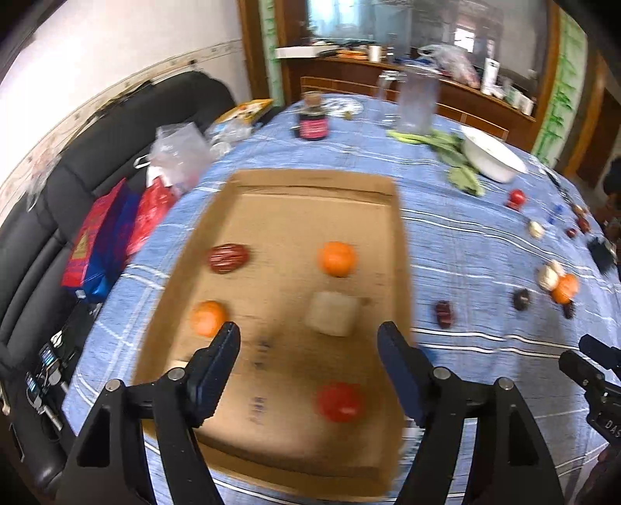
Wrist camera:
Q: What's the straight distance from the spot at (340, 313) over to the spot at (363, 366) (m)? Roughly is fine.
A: 0.05 m.
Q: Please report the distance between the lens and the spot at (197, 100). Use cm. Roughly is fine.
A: 87 cm.
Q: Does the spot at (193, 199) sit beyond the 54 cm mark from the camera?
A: No.
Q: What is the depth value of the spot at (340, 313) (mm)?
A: 173 mm.
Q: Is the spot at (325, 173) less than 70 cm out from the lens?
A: Yes.
